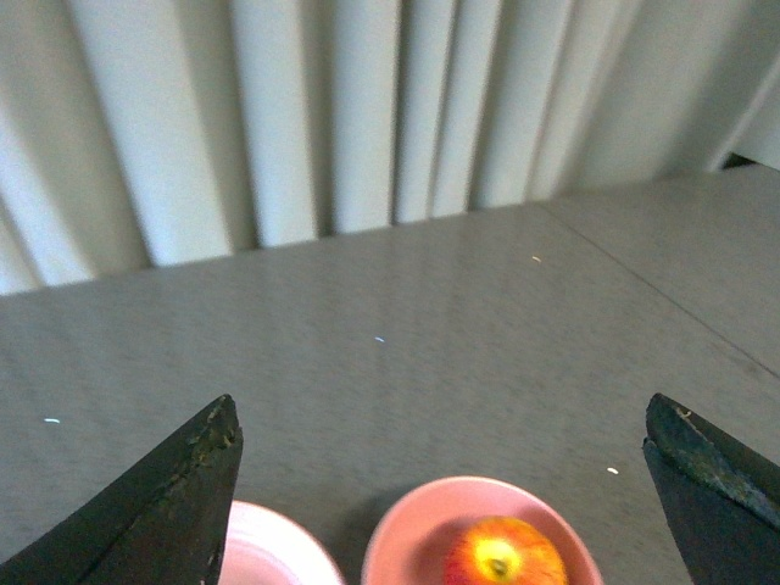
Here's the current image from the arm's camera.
Input: What forward distance along the approach axis separates the fingertips from the shallow pink plate at (x=412, y=539)?
A: 11.1cm
B: 6.6cm
Output: A
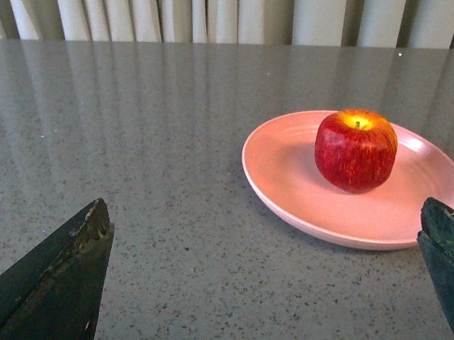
Input: What forward distance along the approach axis separates the fingertips from the apple?
A: 68.0cm
B: 9.3cm
C: 18.0cm
D: 35.0cm
Output: C
